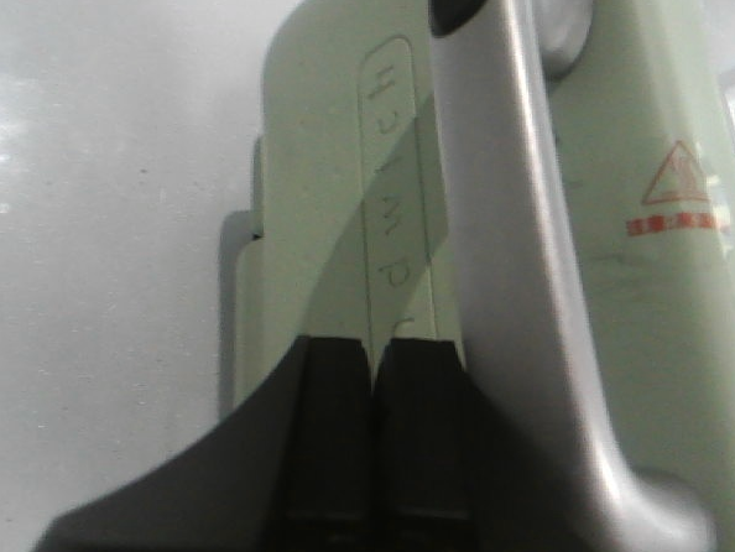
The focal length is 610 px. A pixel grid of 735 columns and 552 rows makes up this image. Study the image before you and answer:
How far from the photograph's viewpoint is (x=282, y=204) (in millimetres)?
230

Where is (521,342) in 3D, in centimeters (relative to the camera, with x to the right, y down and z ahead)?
(2.5, 1.1, 9.8)

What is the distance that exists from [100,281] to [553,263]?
0.840 ft

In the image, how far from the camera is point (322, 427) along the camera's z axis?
0.090 m

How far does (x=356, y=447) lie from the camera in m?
0.086

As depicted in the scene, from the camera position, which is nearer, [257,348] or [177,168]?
[257,348]

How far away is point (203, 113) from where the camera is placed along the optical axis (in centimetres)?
34.7

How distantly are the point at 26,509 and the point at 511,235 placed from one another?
25.2cm

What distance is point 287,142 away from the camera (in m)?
0.230

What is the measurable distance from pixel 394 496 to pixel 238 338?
0.226 metres

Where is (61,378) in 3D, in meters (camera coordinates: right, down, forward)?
(-0.137, 0.045, 0.279)

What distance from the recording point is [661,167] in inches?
4.86

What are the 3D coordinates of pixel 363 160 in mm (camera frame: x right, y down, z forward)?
(-1, -37, 194)

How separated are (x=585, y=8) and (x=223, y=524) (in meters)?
0.128

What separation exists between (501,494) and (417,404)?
0.068ft

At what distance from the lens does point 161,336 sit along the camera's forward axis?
1.001ft

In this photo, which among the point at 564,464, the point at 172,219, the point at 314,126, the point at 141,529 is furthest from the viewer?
the point at 172,219

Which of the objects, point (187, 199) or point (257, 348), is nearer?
point (257, 348)

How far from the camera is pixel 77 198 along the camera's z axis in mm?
300

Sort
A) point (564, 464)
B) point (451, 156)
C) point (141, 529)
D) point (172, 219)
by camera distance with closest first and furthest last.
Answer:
point (141, 529), point (564, 464), point (451, 156), point (172, 219)

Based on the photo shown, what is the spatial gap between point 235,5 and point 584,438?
365mm

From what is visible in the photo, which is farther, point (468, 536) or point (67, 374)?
point (67, 374)

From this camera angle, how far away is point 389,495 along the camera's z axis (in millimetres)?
76
